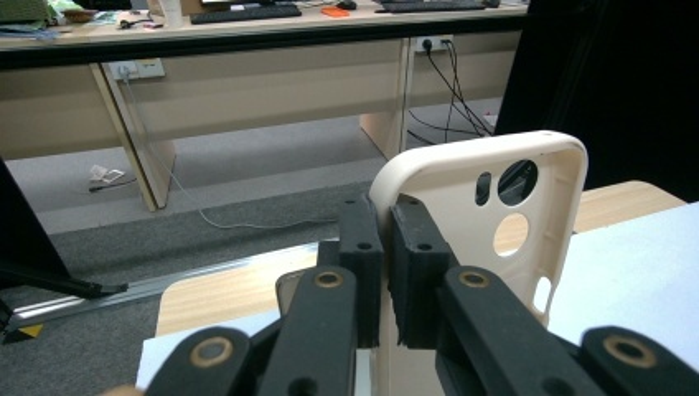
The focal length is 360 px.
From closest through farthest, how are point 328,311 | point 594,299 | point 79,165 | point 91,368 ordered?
1. point 328,311
2. point 594,299
3. point 91,368
4. point 79,165

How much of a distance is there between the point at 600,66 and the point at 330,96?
1.037 m

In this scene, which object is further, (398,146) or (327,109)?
(398,146)

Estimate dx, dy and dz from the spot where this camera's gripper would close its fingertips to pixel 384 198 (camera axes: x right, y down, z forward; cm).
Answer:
(0.1, -0.7, -0.9)

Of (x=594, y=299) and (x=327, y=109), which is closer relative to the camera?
(x=594, y=299)

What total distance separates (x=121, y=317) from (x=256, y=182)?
873 millimetres

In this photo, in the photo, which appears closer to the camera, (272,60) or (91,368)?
(91,368)

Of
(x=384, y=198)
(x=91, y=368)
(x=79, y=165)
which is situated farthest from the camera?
(x=79, y=165)

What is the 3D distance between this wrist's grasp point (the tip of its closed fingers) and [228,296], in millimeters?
378

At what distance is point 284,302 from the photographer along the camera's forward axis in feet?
0.787

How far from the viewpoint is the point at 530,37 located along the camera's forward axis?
1.298 metres

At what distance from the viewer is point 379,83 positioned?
165.2 centimetres

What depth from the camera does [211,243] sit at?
1.484m

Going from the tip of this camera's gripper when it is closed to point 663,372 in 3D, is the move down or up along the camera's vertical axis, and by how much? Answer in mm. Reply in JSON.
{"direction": "down", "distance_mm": 17}

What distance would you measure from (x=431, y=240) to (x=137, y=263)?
62.45 inches

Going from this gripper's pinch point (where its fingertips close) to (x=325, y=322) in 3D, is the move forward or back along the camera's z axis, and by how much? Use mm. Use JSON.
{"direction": "back", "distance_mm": 55}

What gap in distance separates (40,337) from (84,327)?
0.122m

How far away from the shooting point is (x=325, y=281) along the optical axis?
0.073 meters

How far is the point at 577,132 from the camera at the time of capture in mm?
1380

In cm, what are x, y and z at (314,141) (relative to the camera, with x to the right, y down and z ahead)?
(-21.6, -35.6, 222.6)

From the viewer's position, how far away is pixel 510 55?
5.587 feet

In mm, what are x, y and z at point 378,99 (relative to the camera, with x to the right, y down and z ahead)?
(140, -469, 1703)

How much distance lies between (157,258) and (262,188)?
0.582 m

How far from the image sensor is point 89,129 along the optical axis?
139.2 cm

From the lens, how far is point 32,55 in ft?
2.877

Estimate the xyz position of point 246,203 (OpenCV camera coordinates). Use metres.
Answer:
(-0.486, 0.025, 1.700)

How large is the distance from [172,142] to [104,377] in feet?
4.588
